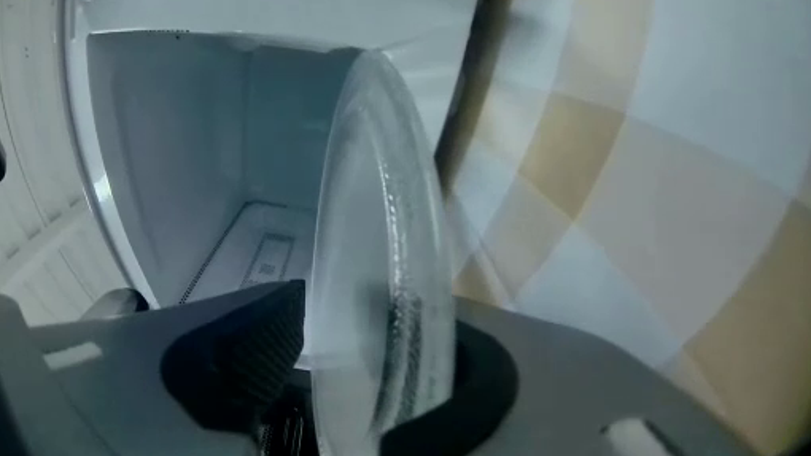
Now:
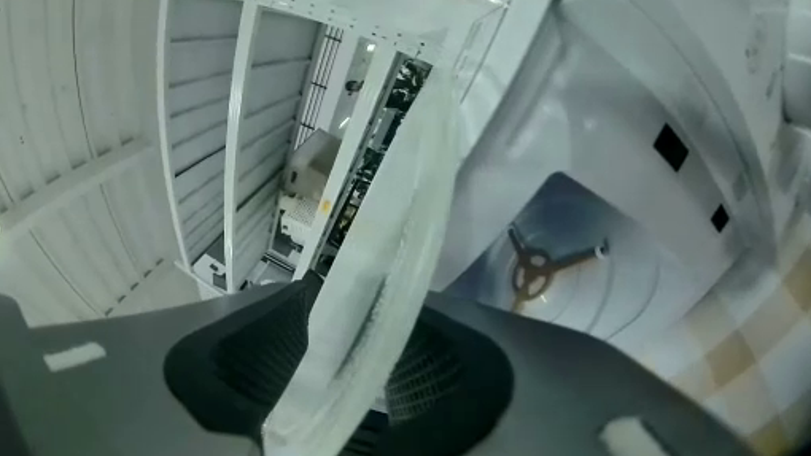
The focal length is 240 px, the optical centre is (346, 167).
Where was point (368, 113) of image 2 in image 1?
hidden
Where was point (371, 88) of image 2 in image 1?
hidden
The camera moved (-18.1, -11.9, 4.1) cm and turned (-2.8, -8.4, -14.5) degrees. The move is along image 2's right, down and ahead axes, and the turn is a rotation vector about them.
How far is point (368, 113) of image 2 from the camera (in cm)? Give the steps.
Match in image 1: hidden, so can't triangulate
Depth by eye ≈ 65.0 cm
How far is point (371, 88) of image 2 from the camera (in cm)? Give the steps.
Match in image 1: hidden, so can't triangulate
Depth by eye ≈ 61.5 cm
